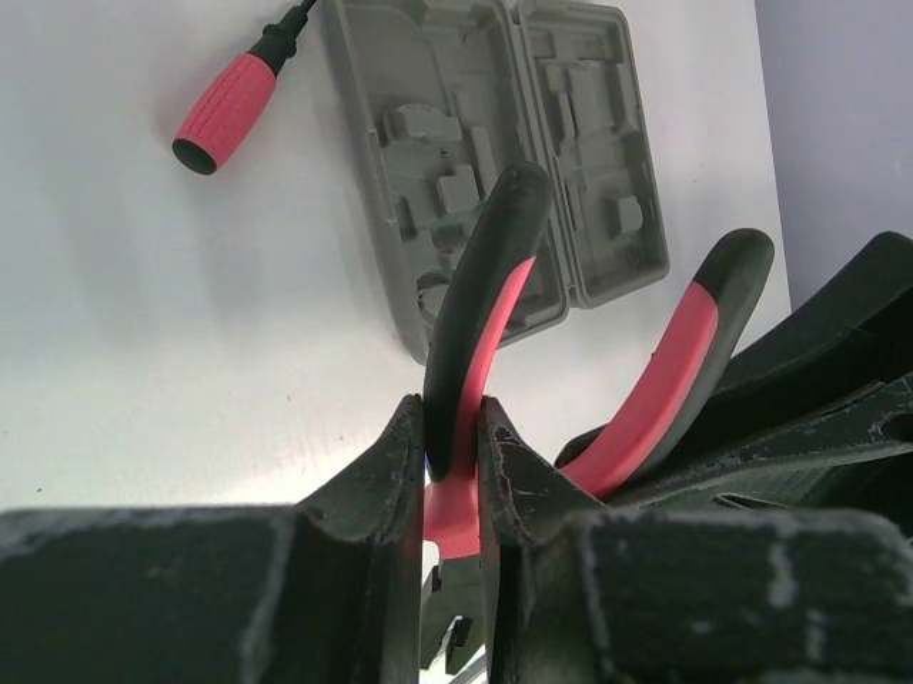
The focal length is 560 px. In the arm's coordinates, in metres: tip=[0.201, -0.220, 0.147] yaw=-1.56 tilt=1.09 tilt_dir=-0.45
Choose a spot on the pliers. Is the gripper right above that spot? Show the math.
Pliers: at (676, 384)
Where the gripper would land: (260, 395)
Error right in the picture ≈ 0.027 m
Error up in the picture ≈ 0.008 m
Picture right, in the arm's axes = (cos(yaw), sin(yaw)) = (cos(-1.56), sin(-1.56)) = (0.011, -1.000)
Picture up, in the arm's axes = (-sin(yaw), cos(yaw)) = (1.000, 0.011)
Move = error right × picture right + error up × picture up = 0.027 × (0.011, -1.000) + 0.008 × (1.000, 0.011) = (0.008, -0.027) m
New position = tip + move = (0.201, -0.220) + (0.008, -0.027) = (0.209, -0.247) m
Length of the move = √(0.008² + (-0.027)²) = 0.028 m
Lined up (within 0.02 m)? 0.028 ≥ 0.02, so no
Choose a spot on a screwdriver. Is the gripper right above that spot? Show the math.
Screwdriver: at (233, 103)
Where the gripper would land: (260, 395)
Error right in the picture ≈ -0.022 m
Error up in the picture ≈ 0.123 m
Picture right, in the arm's axes = (cos(yaw), sin(yaw)) = (cos(-1.56), sin(-1.56)) = (0.011, -1.000)
Picture up, in the arm's axes = (-sin(yaw), cos(yaw)) = (1.000, 0.011)
Move = error right × picture right + error up × picture up = -0.022 × (0.011, -1.000) + 0.123 × (1.000, 0.011) = (0.123, 0.023) m
New position = tip + move = (0.201, -0.220) + (0.123, 0.023) = (0.324, -0.197) m
Length of the move = √(0.123² + 0.023²) = 0.125 m
Lined up (within 0.02 m)? 0.125 ≥ 0.02, so no
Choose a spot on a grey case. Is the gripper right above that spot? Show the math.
Grey case: at (461, 89)
Where the gripper would land: (260, 395)
Error right in the picture ≈ 0.112 m
Error up in the picture ≈ 0.177 m
Picture right, in the arm's axes = (cos(yaw), sin(yaw)) = (cos(-1.56), sin(-1.56)) = (0.011, -1.000)
Picture up, in the arm's axes = (-sin(yaw), cos(yaw)) = (1.000, 0.011)
Move = error right × picture right + error up × picture up = 0.112 × (0.011, -1.000) + 0.177 × (1.000, 0.011) = (0.178, -0.110) m
New position = tip + move = (0.201, -0.220) + (0.178, -0.110) = (0.379, -0.330) m
Length of the move = √(0.178² + (-0.110)²) = 0.209 m
Lined up (within 0.02 m)? 0.209 ≥ 0.02, so no
